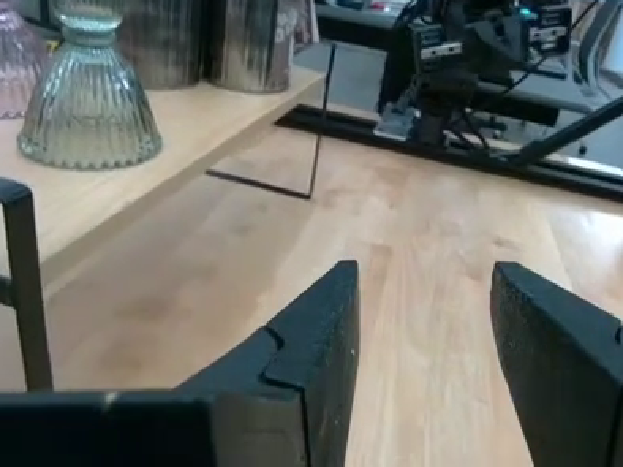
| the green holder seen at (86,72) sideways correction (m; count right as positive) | -0.153 |
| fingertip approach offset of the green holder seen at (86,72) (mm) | 158 |
